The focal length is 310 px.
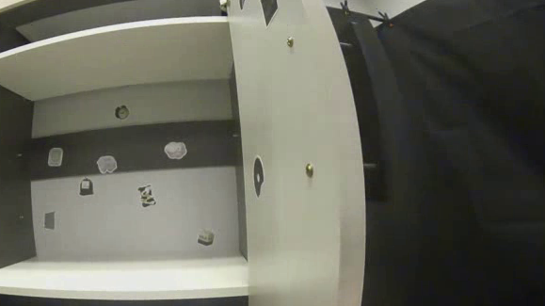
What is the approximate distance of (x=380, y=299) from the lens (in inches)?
35.45

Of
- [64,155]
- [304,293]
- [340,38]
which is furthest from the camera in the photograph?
[340,38]

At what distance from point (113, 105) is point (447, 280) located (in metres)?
1.172

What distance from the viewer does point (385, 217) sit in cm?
96.6

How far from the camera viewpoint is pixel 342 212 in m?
0.144

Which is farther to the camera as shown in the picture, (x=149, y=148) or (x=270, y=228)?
(x=149, y=148)

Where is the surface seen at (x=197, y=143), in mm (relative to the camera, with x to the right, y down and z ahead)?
(-176, -28, 702)

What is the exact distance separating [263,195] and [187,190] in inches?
16.44

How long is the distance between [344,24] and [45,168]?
127.0cm

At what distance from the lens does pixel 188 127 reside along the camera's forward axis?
27.60 inches

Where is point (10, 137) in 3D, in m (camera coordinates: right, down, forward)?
(-0.552, -0.078, 0.477)

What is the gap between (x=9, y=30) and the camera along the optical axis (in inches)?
17.07

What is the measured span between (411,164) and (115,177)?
961 mm

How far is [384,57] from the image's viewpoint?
116.7 centimetres

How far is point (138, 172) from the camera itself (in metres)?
0.657

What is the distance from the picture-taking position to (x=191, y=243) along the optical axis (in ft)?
2.167

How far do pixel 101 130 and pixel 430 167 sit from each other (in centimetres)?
103.2

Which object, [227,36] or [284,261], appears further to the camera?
[227,36]

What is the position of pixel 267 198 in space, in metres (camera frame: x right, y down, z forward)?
(-0.004, 0.049, 0.290)

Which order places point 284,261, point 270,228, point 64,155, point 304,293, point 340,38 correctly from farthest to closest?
1. point 340,38
2. point 64,155
3. point 270,228
4. point 284,261
5. point 304,293

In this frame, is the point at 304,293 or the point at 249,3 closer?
the point at 304,293

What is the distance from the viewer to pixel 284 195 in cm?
23.7

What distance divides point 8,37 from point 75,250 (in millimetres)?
623
